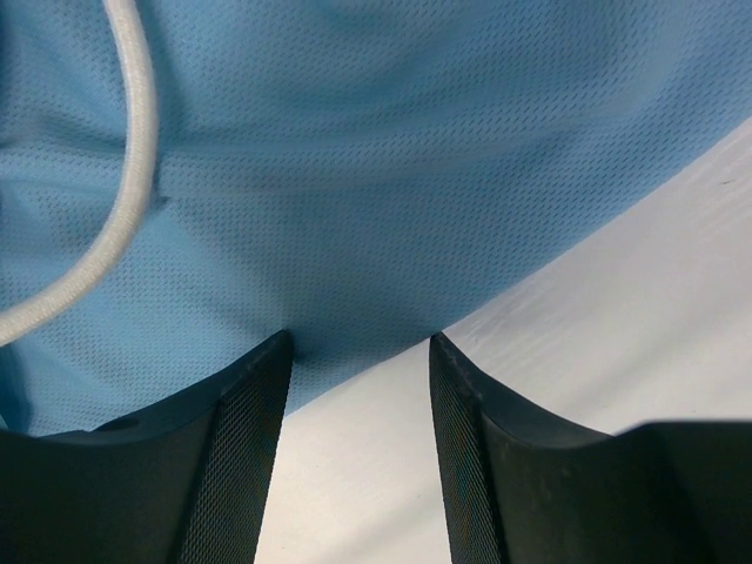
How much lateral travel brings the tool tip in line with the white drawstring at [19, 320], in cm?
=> left 9.0 cm
